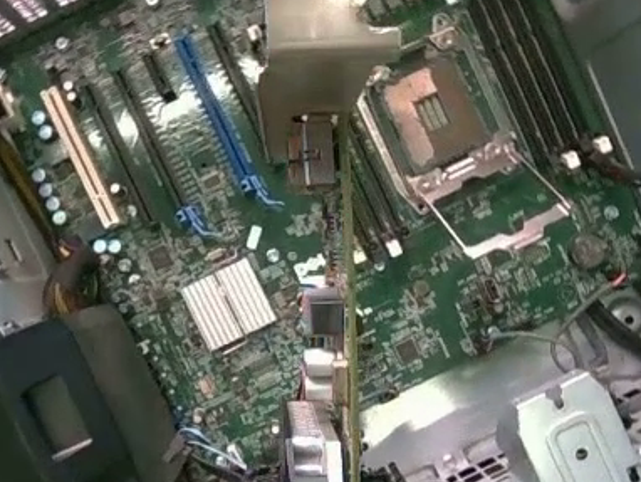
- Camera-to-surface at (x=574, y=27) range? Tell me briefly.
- Maybe 0.402 meters.
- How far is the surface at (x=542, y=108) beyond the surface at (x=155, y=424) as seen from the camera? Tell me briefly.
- Something like 0.082 meters.
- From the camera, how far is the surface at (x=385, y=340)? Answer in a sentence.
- The surface at (x=385, y=340) sits about 0.396 meters away.
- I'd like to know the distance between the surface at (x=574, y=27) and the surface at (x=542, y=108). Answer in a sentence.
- I'd say 0.048 meters.
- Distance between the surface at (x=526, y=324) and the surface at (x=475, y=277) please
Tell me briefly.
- Around 0.042 meters, point to point.
